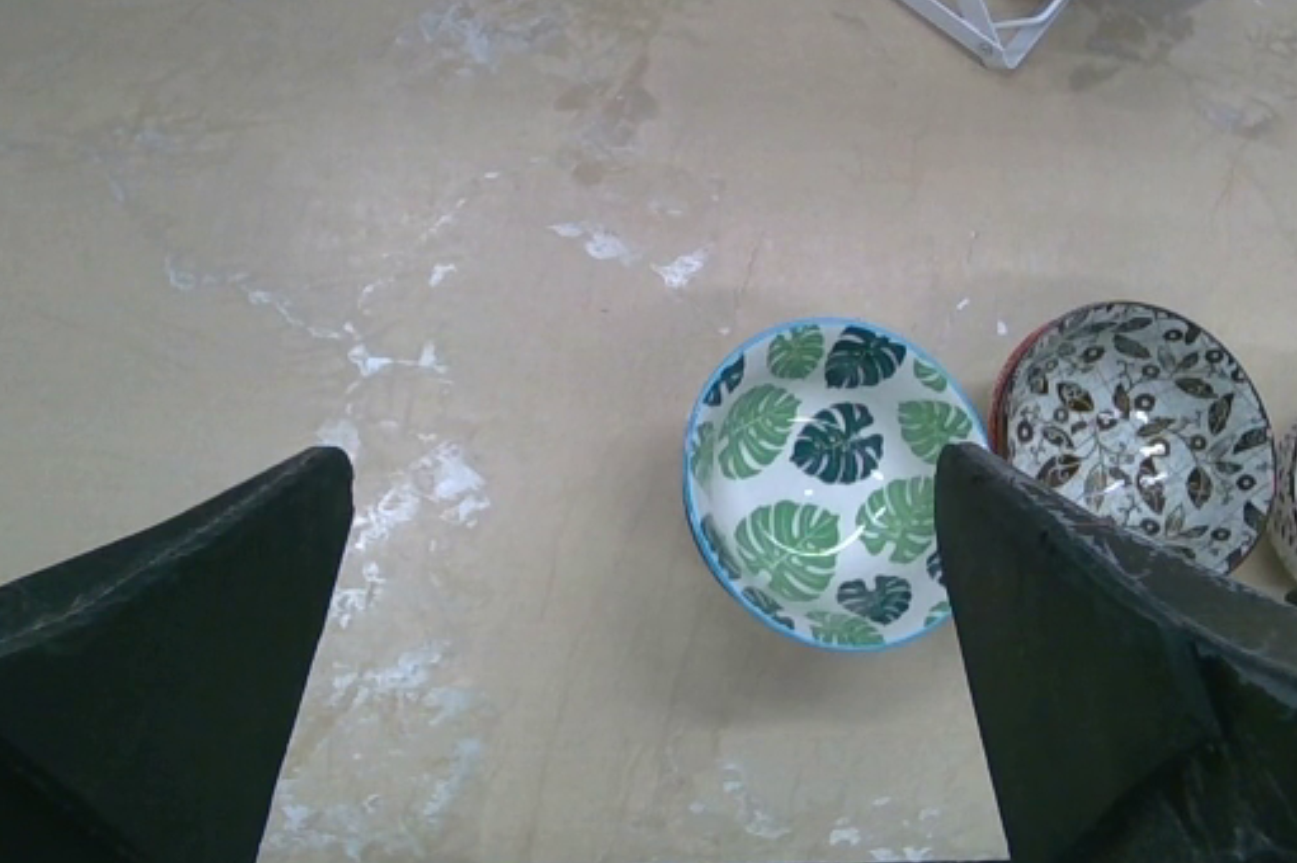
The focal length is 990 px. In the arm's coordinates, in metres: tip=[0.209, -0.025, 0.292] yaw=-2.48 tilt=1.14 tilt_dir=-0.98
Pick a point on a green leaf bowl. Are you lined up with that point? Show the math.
Green leaf bowl: at (836, 478)
Going straight down, the gripper lands at: (565, 555)
Offset right in the picture ≈ 0.109 m
Offset up in the picture ≈ 0.031 m
Picture right, in the arm's axes = (cos(yaw), sin(yaw)) = (cos(-2.48), sin(-2.48)) = (-0.789, -0.614)
Picture up, in the arm's axes = (-sin(yaw), cos(yaw)) = (0.614, -0.789)
Move = offset right · picture right + offset up · picture up = 0.109 · (-0.789, -0.614) + 0.031 · (0.614, -0.789) = (-0.067, -0.091) m
Goal = tip + move = (0.209, -0.025) + (-0.067, -0.091) = (0.142, -0.116) m
Distance to move = √((-0.067)² + (-0.091)²) = 0.113 m
Lined up (within 0.02 m)? 0.113 ≥ 0.02, so no
